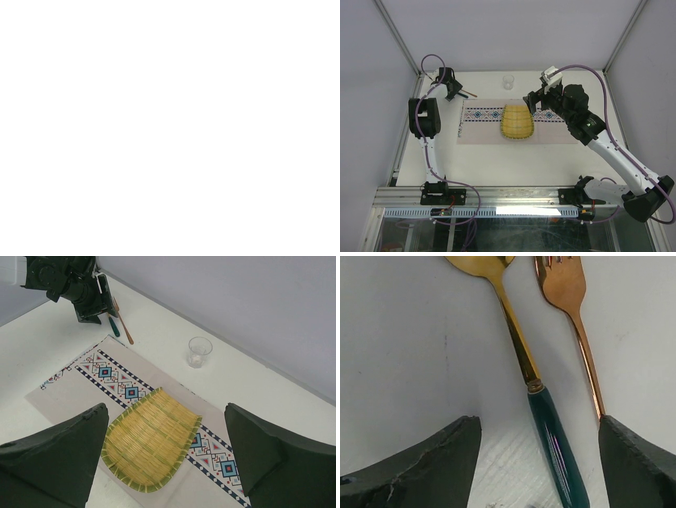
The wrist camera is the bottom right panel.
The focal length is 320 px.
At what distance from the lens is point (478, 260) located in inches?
5.25

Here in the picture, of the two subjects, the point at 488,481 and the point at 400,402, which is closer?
the point at 400,402

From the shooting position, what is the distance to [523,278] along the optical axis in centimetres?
14.5

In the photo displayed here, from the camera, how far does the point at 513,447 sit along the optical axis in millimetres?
164

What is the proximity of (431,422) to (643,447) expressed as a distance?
0.09 metres

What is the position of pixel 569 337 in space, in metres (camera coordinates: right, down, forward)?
(0.031, -0.023, 0.159)

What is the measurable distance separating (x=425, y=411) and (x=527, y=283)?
0.07m

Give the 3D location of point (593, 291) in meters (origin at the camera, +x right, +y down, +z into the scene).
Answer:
(0.043, -0.046, 0.157)

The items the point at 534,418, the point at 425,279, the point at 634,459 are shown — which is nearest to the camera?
the point at 634,459

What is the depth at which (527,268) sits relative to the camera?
0.475ft

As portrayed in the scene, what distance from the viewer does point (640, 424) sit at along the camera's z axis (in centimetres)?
18.5

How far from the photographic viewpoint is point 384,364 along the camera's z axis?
0.450ft

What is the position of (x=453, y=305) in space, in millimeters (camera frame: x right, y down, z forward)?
(-23, -33, 139)

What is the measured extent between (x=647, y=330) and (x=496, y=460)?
0.356ft

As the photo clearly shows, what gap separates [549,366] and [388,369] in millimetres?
74

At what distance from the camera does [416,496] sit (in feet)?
0.26

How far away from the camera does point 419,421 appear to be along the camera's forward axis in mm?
147

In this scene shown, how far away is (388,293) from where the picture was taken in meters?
0.13

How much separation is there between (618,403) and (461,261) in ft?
0.37

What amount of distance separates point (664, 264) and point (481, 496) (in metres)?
0.16

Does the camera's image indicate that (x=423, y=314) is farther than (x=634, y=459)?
Yes

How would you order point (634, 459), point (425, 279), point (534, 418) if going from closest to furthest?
1. point (634, 459)
2. point (425, 279)
3. point (534, 418)

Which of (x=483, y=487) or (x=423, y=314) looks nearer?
(x=423, y=314)
